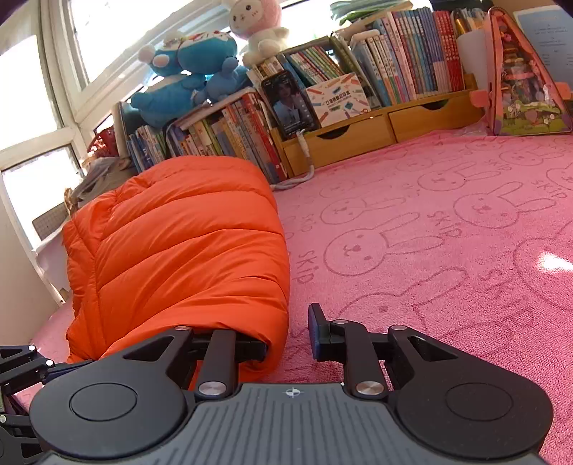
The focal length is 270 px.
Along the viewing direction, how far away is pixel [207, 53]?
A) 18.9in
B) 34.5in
A) 18.9in

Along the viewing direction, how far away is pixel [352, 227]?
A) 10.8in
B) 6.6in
A) 10.8in

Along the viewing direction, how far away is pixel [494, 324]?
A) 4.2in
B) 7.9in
A) 4.2in

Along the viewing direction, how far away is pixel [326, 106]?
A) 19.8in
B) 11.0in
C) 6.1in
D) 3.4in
A) 19.8in

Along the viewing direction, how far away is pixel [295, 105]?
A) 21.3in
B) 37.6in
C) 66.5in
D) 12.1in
A) 21.3in

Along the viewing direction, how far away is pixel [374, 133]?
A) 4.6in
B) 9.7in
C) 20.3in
C) 20.3in

